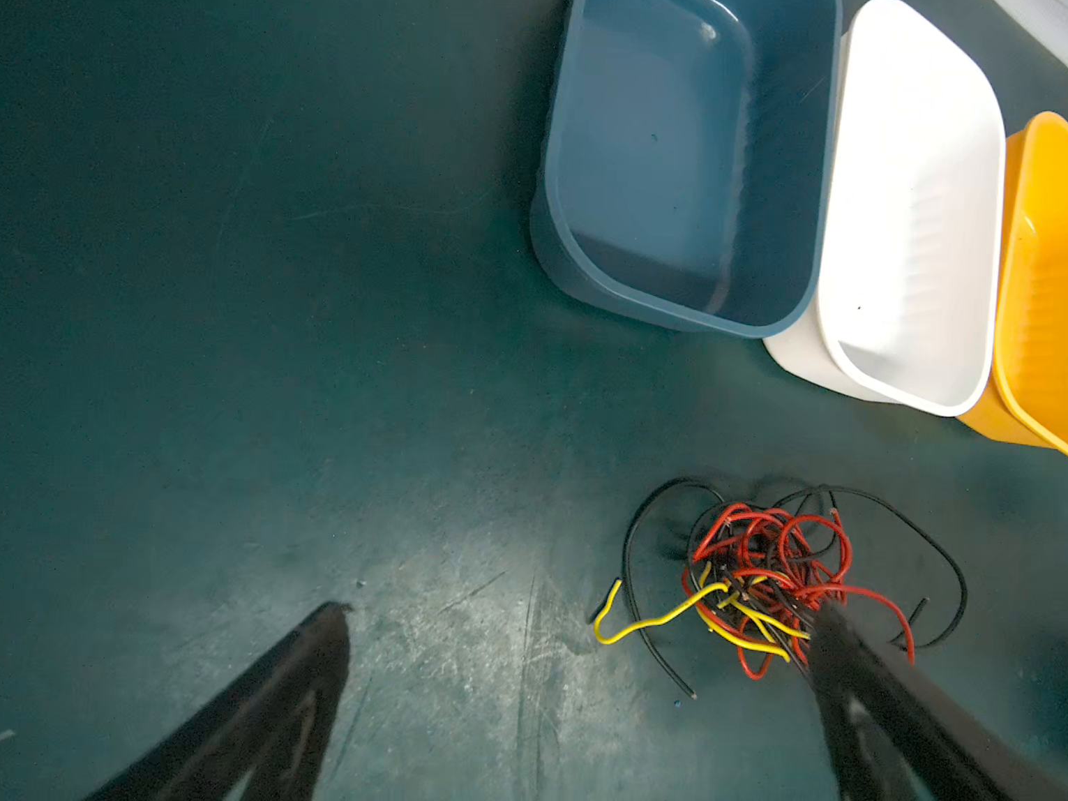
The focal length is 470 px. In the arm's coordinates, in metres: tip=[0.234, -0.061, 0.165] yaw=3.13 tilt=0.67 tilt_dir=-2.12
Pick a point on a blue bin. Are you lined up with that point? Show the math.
Blue bin: pixel (679, 203)
Where the gripper would land if lowered straight down: (452, 503)
Offset right in the picture ≈ 0.140 m
Offset up in the picture ≈ 0.171 m
Picture right, in the arm's axes = (cos(yaw), sin(yaw)) = (cos(3.13), sin(3.13)) = (-1.000, 0.012)
Picture up, in the arm's axes = (-sin(yaw), cos(yaw)) = (-0.012, -1.000)
Move = offset right × picture right + offset up × picture up = 0.140 × (-1.000, 0.012) + 0.171 × (-0.012, -1.000) = (-0.142, -0.169) m
New position = tip + move = (0.234, -0.061) + (-0.142, -0.169) = (0.092, -0.230) m
Distance to move = √((-0.142)² + (-0.169)²) = 0.221 m
Lined up (within 0.02 m)? 0.221 ≥ 0.02, so no
